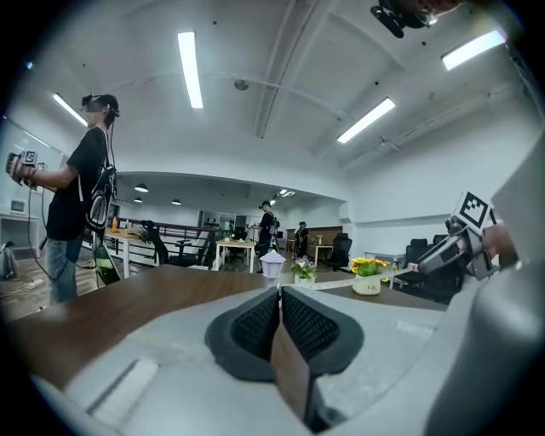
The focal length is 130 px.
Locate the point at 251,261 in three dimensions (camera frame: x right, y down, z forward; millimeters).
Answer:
(-507, 842, 2594)

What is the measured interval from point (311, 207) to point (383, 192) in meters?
2.891

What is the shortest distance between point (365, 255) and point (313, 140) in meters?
3.156

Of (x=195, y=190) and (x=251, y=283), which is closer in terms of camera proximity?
(x=251, y=283)

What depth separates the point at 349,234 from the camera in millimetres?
3379

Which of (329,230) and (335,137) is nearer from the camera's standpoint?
(335,137)

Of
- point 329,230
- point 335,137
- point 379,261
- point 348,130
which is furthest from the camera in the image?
point 329,230

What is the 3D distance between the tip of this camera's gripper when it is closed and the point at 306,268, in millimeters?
416

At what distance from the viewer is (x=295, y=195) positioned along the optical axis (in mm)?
5709

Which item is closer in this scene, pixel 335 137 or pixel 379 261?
pixel 379 261

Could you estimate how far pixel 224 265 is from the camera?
320.4 centimetres

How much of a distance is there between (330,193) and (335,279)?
3106 millimetres

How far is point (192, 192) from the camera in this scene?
426.6 centimetres

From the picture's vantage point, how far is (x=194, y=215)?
422.7 centimetres

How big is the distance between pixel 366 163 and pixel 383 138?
1132 mm

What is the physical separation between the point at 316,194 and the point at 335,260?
1.764m

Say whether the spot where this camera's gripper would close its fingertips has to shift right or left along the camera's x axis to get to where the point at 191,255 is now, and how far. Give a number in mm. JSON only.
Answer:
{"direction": "left", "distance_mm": 1512}

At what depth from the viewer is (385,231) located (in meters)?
2.447

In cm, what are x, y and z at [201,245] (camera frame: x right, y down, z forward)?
(-185.9, 61.8, 290.9)

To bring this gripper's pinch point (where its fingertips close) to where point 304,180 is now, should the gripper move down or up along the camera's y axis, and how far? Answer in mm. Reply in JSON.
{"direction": "up", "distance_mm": 1116}

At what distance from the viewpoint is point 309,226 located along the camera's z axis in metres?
5.078

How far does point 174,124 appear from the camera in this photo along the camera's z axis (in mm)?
2254

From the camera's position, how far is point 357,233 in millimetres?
3239

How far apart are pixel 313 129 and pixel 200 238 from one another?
3.764 meters

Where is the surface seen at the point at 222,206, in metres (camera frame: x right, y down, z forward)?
(-2.000, -0.548, 4.597)

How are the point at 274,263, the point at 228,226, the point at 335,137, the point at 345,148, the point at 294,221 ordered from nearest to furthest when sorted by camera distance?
the point at 274,263, the point at 335,137, the point at 345,148, the point at 228,226, the point at 294,221

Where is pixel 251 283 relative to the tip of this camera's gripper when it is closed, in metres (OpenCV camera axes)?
(-0.124, 0.251, 0.465)
